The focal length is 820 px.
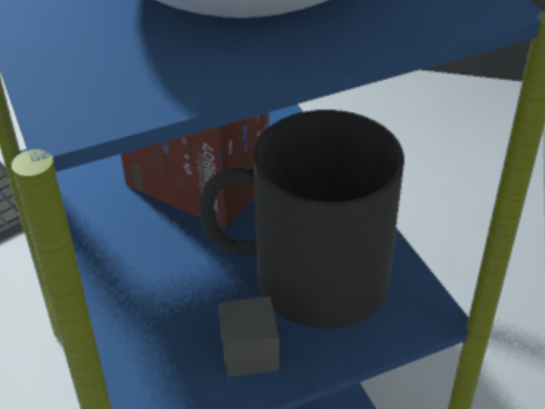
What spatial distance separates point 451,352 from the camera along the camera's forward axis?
2.692 ft

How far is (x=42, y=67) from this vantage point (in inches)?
14.17

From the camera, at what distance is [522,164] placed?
17.16 inches

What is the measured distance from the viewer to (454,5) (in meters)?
0.394

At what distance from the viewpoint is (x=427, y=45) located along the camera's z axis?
14.53 inches

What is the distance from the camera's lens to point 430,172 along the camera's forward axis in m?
1.013

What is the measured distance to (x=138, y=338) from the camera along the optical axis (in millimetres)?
537

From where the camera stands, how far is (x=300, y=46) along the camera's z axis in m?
0.370
